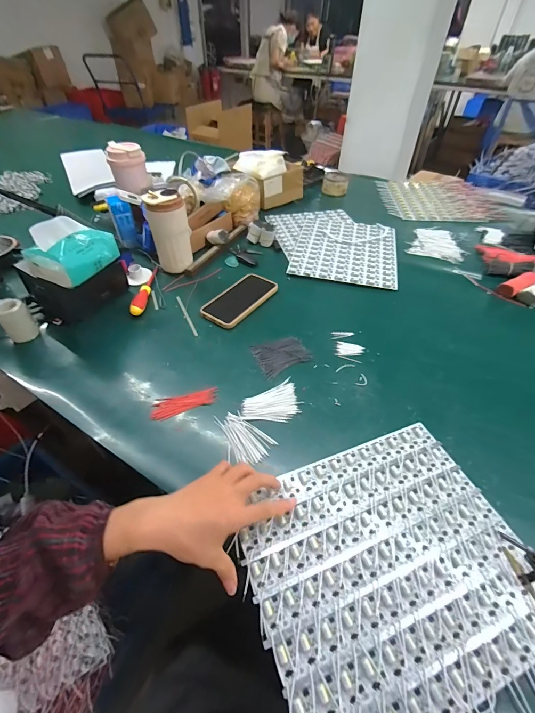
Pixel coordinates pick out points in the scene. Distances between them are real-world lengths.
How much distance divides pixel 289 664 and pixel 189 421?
0.944 ft

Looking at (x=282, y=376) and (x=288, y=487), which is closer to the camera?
(x=288, y=487)

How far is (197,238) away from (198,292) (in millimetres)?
200

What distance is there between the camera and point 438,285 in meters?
0.705

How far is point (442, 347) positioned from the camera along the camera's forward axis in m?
0.574

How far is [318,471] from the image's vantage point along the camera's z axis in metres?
0.416

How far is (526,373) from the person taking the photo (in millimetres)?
549

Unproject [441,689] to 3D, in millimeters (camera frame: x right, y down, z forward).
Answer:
(149, 286, 277)

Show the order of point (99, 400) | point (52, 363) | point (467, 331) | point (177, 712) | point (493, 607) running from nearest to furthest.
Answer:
point (493, 607), point (177, 712), point (99, 400), point (52, 363), point (467, 331)

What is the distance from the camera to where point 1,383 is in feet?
1.914

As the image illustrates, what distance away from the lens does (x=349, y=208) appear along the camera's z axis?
3.316 feet

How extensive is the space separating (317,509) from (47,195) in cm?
123.4

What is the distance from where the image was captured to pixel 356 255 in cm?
78.3

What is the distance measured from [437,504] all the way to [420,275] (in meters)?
0.523

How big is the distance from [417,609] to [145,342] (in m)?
0.534

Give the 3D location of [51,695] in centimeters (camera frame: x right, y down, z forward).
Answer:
(-31.3, 49.1, 46.7)

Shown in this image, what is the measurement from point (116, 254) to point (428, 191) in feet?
3.301

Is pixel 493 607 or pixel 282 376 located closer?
pixel 493 607

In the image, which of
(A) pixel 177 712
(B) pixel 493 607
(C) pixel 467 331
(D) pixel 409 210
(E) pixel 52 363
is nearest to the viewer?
(B) pixel 493 607

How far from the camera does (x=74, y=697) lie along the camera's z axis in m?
0.476

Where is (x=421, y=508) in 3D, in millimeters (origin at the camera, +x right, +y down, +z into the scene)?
(183, 180, 382)

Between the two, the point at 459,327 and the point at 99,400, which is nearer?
the point at 99,400

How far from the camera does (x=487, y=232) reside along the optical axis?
34.88 inches
